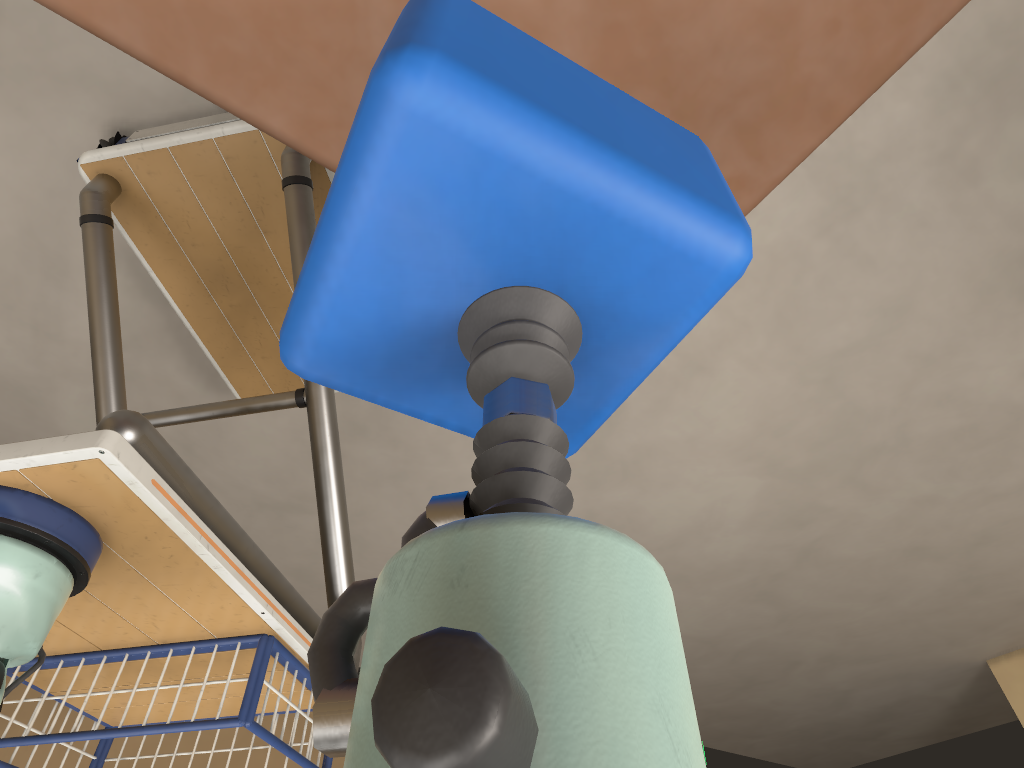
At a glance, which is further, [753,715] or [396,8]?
[753,715]

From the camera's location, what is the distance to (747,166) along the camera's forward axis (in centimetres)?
58.5

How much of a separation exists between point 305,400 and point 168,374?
946 mm

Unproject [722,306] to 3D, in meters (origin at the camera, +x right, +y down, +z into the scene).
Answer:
(0.576, -0.212, 1.702)

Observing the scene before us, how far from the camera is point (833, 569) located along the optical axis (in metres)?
2.716

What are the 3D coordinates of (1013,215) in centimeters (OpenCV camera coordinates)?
(123.1, -41.3, 152.5)

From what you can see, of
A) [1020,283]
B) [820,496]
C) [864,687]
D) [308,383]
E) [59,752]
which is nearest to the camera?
[308,383]

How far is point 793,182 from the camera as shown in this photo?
145.3 cm

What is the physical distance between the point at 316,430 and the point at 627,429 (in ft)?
3.883

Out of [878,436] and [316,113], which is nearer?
[316,113]

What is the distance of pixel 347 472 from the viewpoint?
7.137 ft

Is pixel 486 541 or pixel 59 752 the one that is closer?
pixel 486 541

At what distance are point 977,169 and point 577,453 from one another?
1320mm

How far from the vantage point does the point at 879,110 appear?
52.82 inches

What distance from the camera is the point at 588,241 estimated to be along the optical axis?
4.30 inches

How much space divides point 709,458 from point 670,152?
216.6 cm

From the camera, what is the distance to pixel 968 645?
3.307m

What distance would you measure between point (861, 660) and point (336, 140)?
12.925 feet

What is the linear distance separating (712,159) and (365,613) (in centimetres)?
11.4

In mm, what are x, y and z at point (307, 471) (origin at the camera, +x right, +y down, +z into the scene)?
(-713, 305, 2167)

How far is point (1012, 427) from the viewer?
2.079 meters

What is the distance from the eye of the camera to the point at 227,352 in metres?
1.596

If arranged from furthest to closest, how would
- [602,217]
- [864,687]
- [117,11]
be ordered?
[864,687]
[117,11]
[602,217]
